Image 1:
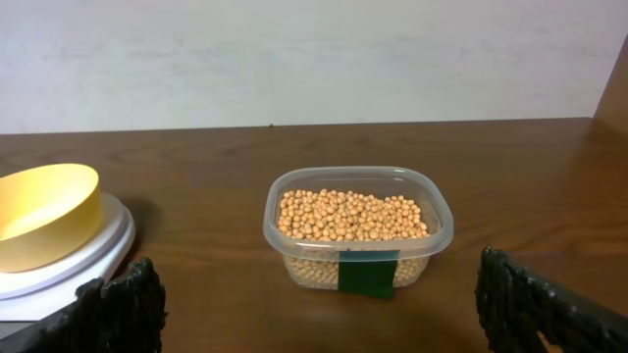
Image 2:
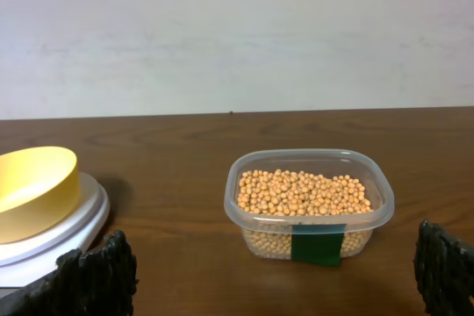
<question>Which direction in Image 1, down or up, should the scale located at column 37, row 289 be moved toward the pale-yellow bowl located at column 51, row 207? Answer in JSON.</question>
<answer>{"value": "up"}</answer>
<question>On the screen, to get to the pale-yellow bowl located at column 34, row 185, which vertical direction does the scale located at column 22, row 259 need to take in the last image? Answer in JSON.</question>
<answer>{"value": "up"}</answer>
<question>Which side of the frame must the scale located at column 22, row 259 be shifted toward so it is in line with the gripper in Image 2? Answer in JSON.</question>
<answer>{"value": "right"}</answer>
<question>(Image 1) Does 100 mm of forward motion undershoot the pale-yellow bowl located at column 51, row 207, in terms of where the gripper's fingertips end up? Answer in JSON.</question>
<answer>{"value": true}</answer>
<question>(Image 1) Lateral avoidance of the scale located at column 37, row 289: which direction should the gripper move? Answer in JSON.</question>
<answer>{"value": "right"}</answer>
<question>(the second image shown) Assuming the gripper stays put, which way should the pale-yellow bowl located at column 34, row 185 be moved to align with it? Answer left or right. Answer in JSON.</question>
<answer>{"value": "right"}</answer>
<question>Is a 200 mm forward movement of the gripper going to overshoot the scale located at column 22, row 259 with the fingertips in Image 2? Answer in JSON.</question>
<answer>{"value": true}</answer>
